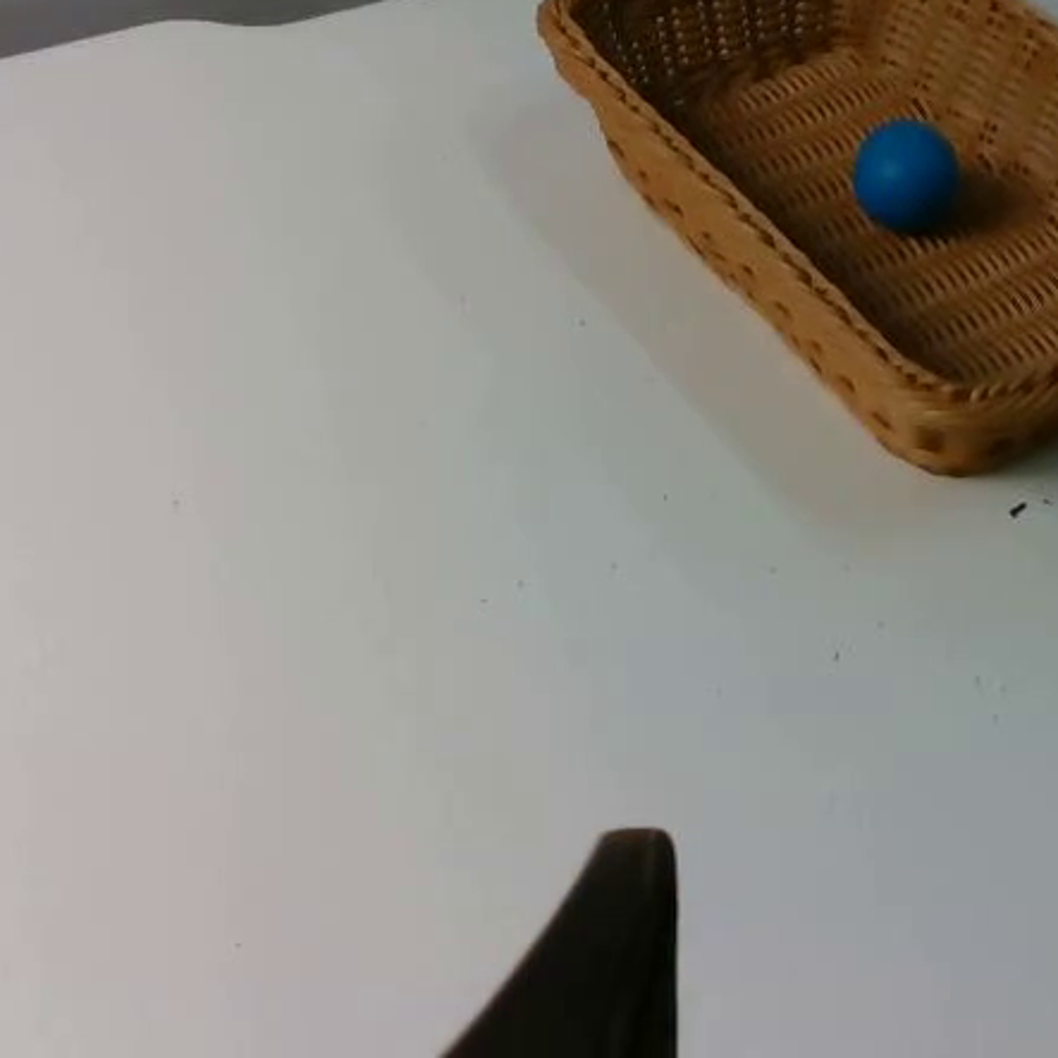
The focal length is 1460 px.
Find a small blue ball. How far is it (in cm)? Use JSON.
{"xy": [908, 163], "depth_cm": 59.4}
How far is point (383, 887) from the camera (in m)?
0.415
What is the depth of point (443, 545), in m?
0.499
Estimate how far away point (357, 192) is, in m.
0.625
